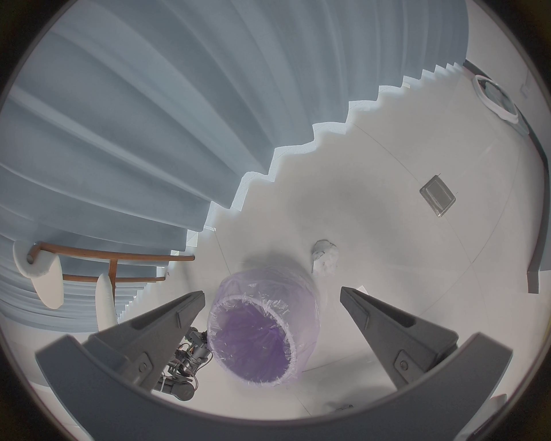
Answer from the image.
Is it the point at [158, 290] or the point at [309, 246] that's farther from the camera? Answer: The farther one is the point at [158, 290].
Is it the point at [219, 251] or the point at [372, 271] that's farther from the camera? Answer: The farther one is the point at [219, 251].
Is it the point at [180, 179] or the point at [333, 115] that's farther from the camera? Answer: The farther one is the point at [333, 115].
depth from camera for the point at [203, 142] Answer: I'd say 42.8 cm.
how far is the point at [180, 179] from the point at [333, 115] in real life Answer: About 58.4 cm, straight-line.
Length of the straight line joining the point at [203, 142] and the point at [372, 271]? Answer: It comes to 67.7 cm.
